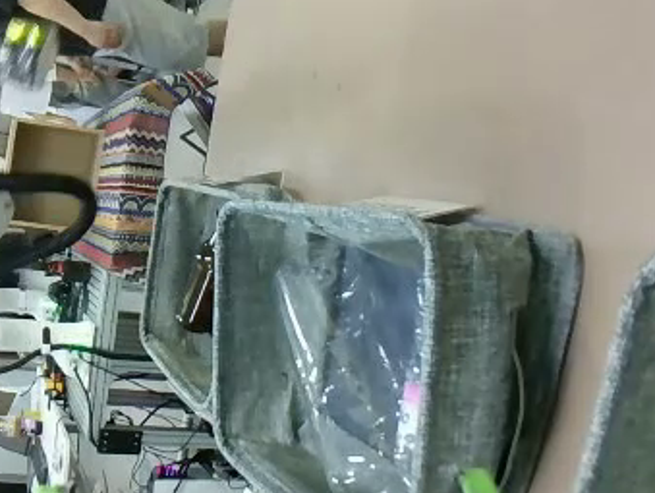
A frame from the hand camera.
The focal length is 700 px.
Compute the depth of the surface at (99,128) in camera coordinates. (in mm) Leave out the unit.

2464

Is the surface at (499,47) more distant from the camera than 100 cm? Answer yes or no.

No.

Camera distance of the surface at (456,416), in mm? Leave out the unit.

353

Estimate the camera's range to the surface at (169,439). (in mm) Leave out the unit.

2364

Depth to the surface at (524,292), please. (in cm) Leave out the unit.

37.7

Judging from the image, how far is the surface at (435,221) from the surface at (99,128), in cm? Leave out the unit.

223.2

